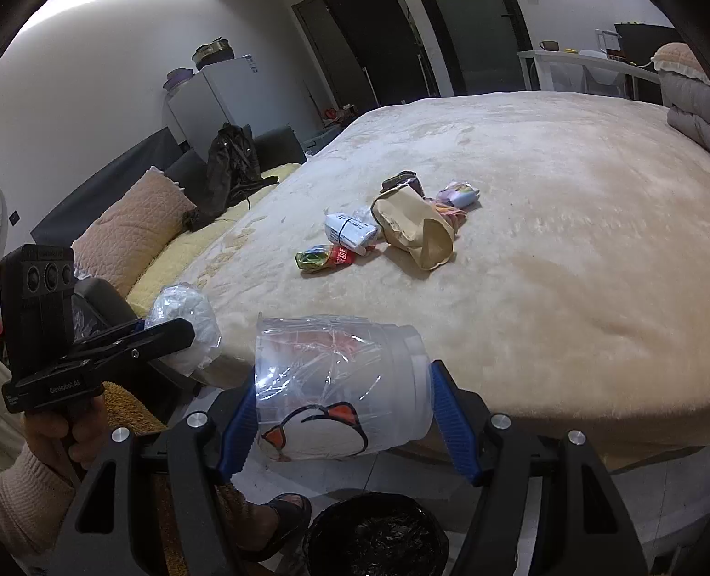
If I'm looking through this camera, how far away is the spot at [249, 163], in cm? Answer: approx. 128.9 cm
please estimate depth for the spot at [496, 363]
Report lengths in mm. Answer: approx. 186 mm
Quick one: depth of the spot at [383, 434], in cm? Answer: approx. 10.0 cm
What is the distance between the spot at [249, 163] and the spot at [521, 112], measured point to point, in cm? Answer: approx. 124.8 cm
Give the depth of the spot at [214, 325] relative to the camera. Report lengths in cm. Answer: approx. 16.6 cm
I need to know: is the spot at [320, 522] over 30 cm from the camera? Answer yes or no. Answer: yes
